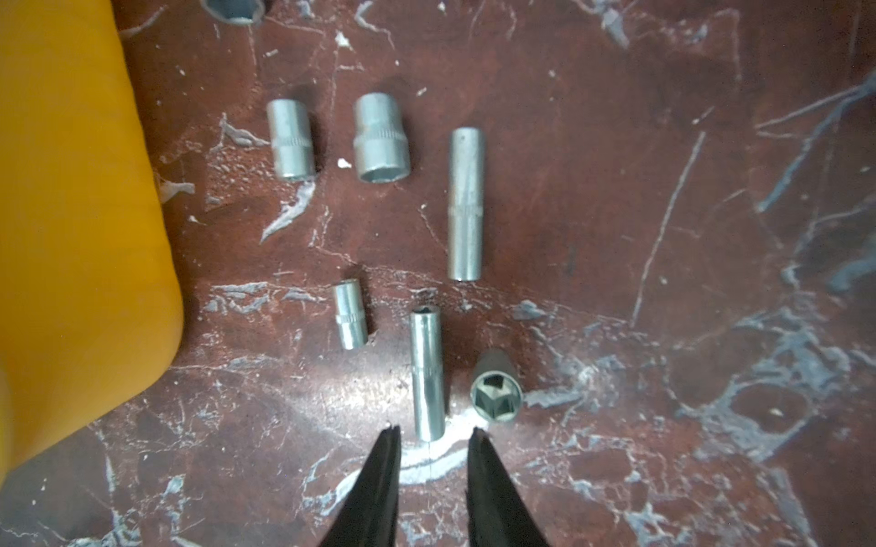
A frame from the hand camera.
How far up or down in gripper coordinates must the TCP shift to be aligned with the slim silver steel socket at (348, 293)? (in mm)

Move the gripper 28 mm up.

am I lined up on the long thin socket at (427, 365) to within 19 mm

Yep.

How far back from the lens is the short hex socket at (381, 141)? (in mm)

98 mm or so.

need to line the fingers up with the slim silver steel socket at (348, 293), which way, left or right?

Confirmed: left.

